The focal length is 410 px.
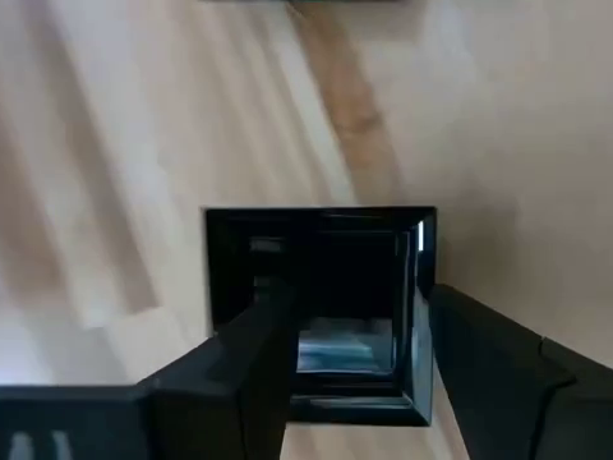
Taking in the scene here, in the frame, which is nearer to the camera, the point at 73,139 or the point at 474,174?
the point at 474,174

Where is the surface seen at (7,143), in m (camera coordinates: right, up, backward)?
(-0.130, 0.038, -0.188)

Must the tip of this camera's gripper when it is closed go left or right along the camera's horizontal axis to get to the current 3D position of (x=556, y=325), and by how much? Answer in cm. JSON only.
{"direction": "right", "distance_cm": 5.2}

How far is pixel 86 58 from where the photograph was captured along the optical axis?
0.539ft

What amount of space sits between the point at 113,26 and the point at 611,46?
0.531 feet

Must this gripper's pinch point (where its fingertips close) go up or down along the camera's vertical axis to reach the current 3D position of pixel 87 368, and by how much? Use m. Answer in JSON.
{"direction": "down", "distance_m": 0.041}

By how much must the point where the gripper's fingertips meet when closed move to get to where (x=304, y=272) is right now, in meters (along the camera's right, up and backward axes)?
(-0.018, 0.007, -0.017)

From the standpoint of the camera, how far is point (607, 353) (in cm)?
10.6

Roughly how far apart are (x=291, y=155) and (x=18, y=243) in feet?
0.462

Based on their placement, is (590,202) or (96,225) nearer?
(590,202)

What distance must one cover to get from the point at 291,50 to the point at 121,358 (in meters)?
0.140

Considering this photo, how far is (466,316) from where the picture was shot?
8.4 centimetres

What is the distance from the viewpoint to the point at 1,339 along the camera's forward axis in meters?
0.207

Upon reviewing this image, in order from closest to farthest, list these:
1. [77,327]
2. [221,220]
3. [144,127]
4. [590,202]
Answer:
1. [590,202]
2. [221,220]
3. [144,127]
4. [77,327]

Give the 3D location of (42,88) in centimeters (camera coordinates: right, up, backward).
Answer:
(-10.8, 5.8, -17.5)

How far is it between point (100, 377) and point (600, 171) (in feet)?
0.659

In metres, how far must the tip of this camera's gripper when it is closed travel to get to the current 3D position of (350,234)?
0.022

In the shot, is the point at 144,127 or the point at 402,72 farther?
the point at 144,127

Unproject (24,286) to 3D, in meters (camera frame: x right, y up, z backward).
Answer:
(-0.128, -0.026, -0.196)

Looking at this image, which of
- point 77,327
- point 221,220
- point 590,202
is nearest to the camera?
point 590,202

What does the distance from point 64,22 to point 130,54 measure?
3.5cm

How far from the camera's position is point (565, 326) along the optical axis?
109mm

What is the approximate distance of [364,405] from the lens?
4.63 inches

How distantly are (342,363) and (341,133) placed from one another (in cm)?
7.0

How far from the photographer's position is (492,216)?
0.372ft

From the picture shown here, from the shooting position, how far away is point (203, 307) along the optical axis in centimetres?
15.7

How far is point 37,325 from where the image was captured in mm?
195
